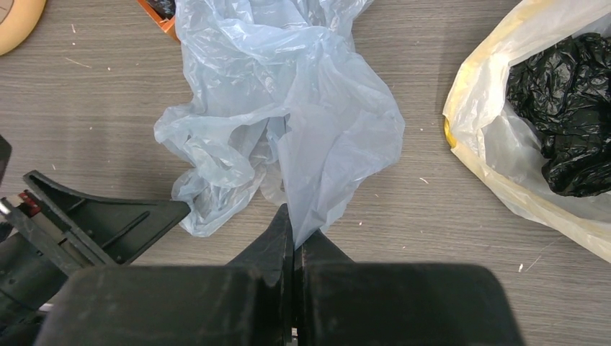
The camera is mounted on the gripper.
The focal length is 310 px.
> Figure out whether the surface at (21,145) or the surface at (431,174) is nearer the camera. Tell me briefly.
Should be the surface at (431,174).
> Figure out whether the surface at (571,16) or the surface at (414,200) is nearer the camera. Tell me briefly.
Should be the surface at (571,16).
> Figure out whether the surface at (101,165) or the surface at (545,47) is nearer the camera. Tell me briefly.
Should be the surface at (545,47).
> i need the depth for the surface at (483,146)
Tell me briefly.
It's about 0.294 metres away.
